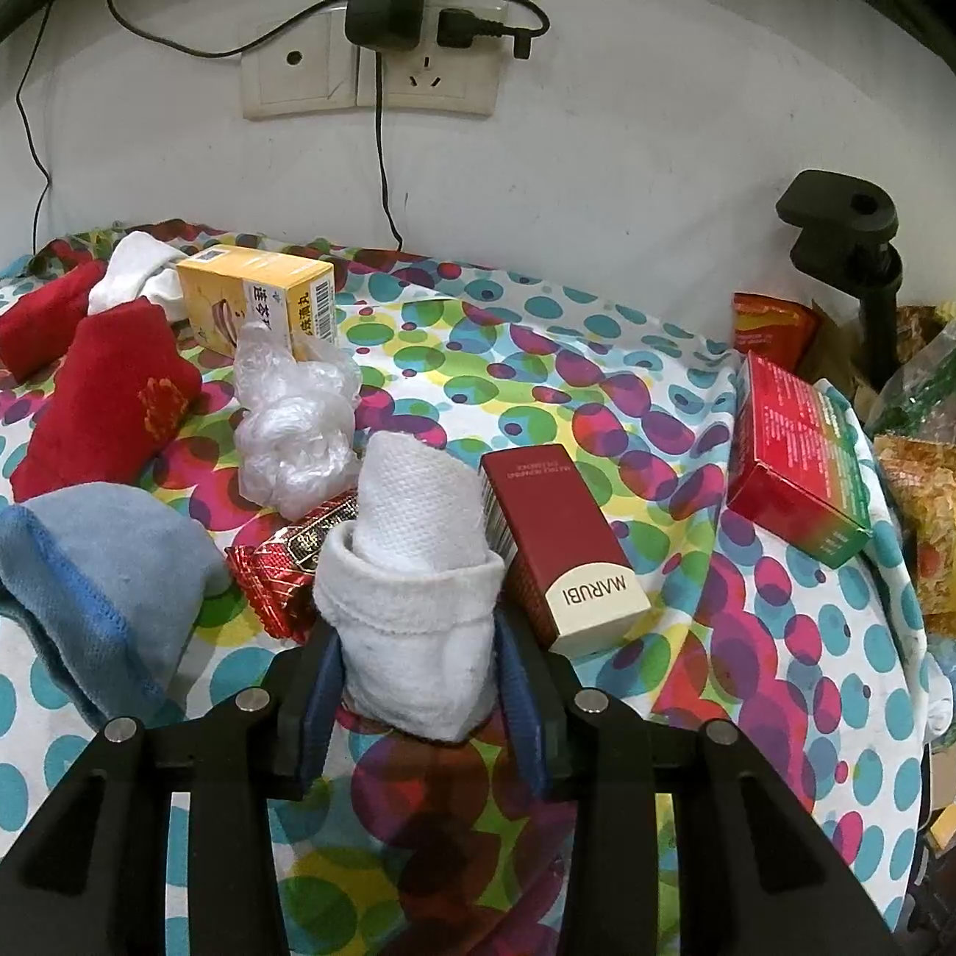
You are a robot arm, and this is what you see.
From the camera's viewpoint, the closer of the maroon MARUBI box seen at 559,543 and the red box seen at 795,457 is the maroon MARUBI box.
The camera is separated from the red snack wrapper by 11.8 cm.
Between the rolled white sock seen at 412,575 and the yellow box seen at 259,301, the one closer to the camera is the rolled white sock.
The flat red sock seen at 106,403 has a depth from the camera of 13.2 cm.
